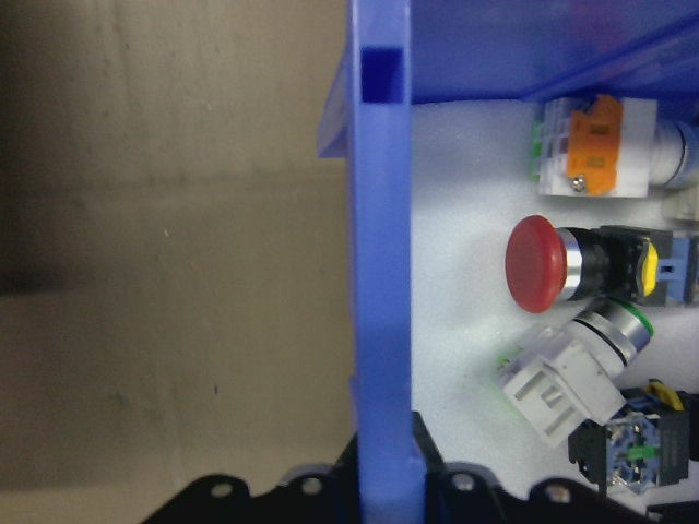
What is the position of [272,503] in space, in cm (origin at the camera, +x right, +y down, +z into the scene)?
(-1.7, 5.1, 10.7)

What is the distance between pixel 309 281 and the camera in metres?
0.31

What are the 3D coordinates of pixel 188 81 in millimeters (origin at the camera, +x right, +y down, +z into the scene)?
(-94, -102, 286)

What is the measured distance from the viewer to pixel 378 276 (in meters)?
0.10

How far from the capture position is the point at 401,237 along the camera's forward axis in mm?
97

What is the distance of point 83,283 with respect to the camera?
0.30m

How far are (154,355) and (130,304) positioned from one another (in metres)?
0.04

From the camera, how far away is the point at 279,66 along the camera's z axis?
0.29m

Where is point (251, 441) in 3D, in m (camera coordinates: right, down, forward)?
(-0.067, 0.119, 0.333)

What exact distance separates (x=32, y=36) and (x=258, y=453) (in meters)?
0.28

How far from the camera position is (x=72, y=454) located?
0.33m

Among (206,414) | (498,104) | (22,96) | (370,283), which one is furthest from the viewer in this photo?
(206,414)

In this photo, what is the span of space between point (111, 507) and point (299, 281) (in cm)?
19.9

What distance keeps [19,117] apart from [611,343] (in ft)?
1.07

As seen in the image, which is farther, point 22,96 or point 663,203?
point 22,96

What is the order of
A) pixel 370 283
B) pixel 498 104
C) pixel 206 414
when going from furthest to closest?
pixel 206 414 → pixel 498 104 → pixel 370 283

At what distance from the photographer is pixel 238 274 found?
310 millimetres

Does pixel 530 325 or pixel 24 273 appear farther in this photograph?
pixel 24 273

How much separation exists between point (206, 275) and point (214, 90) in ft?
0.36

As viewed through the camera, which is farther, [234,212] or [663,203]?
[234,212]

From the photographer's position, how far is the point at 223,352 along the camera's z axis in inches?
12.56

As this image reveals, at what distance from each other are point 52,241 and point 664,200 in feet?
1.07

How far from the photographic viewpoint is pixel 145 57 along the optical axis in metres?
0.28
